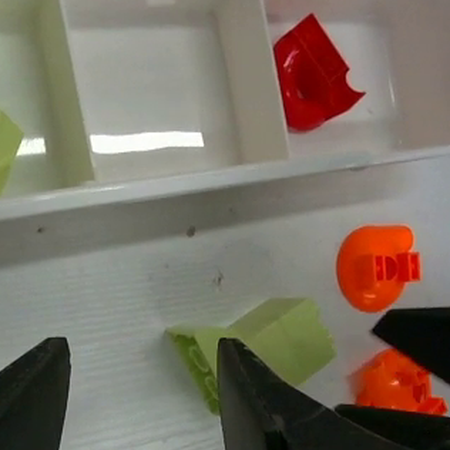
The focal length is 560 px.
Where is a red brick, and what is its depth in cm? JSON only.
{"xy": [314, 70], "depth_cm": 26.9}
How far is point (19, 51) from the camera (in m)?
0.230
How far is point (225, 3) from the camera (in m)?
0.252
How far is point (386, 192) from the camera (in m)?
0.310
